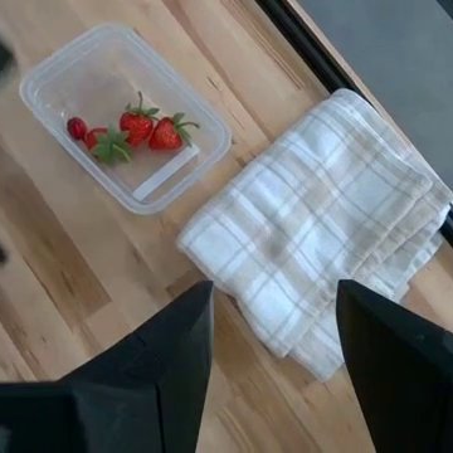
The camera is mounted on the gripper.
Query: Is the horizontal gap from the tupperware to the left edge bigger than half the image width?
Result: no
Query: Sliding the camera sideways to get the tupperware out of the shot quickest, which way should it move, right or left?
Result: right
